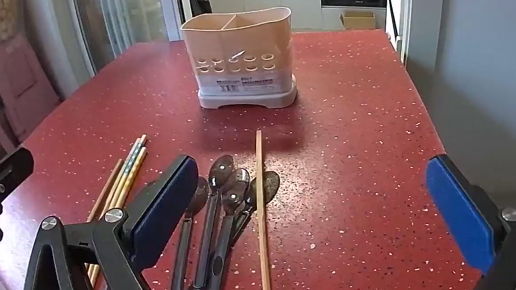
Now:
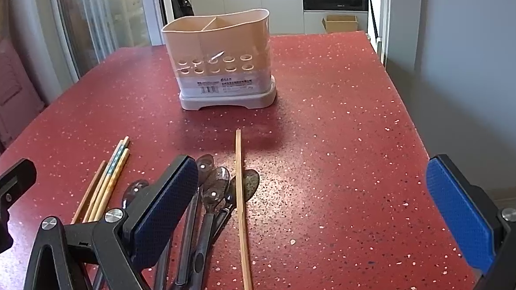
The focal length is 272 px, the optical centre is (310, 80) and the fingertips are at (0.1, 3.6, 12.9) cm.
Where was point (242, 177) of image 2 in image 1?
[262, 179]
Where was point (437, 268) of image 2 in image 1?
[453, 275]
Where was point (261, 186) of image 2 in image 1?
[282, 188]
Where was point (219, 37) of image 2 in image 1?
[239, 36]
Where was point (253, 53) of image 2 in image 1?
[275, 52]
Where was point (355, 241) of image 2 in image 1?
[375, 245]
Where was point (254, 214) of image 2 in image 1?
[274, 217]
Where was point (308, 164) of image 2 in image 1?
[329, 167]
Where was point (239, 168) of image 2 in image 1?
[260, 169]
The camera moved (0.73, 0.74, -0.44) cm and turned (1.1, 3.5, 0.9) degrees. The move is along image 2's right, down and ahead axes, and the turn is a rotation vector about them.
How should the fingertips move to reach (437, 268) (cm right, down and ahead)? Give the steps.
In image 1: (453, 275)
Lens distortion: too large to triangulate
Estimated depth ≈ 16.7 cm
Right of the camera ≈ 10.5 cm
Down from the camera ≈ 15.6 cm
Offset = (right, down, depth) - fingertips = (10.5, 15.6, 16.7) - (0.1, 3.6, 12.9) = (10.4, 12.0, 3.8) cm
Between the fingers? no
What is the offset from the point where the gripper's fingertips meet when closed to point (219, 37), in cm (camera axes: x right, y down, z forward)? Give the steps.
In image 1: (239, 36)
Lens distortion: small
Without the rotation = (239, 36) rotated by (-1.1, -3.5, -0.9) degrees = (221, 42)
Shift in y = 42 - 37 = 5 px, too small to triangulate
Estimated depth ≈ 33.9 cm
Right of the camera ≈ -12.0 cm
Down from the camera ≈ -5.7 cm
Offset = (right, down, depth) - fingertips = (-12.0, -5.7, 33.9) - (0.1, 3.6, 12.9) = (-12.1, -9.3, 21.0) cm
Between the fingers? no
